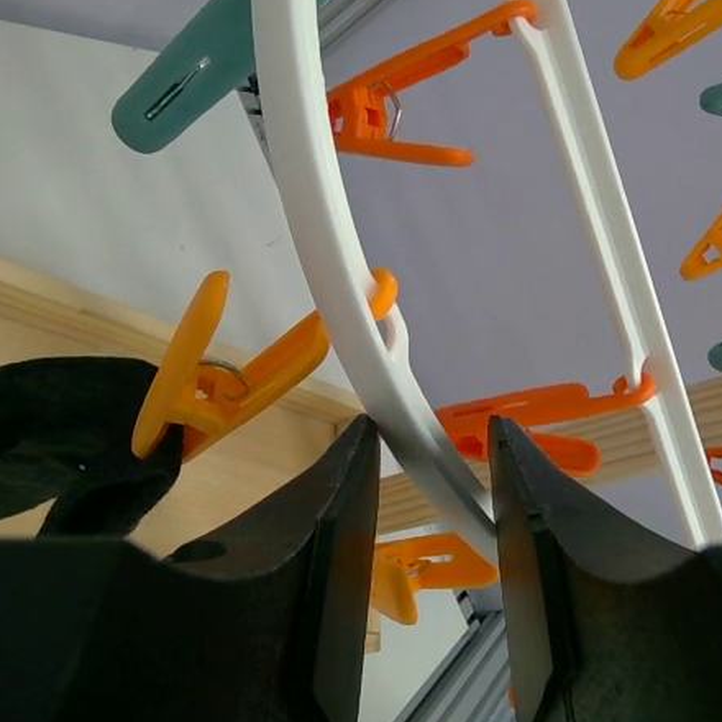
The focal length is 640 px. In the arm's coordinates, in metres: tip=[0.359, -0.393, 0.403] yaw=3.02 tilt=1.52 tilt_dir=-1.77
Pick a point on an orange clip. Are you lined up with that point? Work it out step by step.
Orange clip: at (209, 396)
Going straight down, the gripper lands: left of the picture
Error right in the picture ≈ -0.039 m (measured parallel to the ground, though from here the point appears right of the landing spot)
Error up in the picture ≈ 0.005 m
Picture right, in the arm's axes = (cos(yaw), sin(yaw)) = (cos(3.02), sin(3.02)) = (-0.993, 0.121)
Picture up, in the arm's axes = (-sin(yaw), cos(yaw)) = (-0.121, -0.993)
Move = error right × picture right + error up × picture up = -0.039 × (-0.993, 0.121) + 0.005 × (-0.121, -0.993) = (0.038, -0.010) m
New position = tip + move = (0.359, -0.393) + (0.038, -0.010) = (0.397, -0.403) m
Length of the move = √(0.038² + (-0.010)²) = 0.039 m
Lined up (within 0.02 m)? 0.039 ≥ 0.02, so no
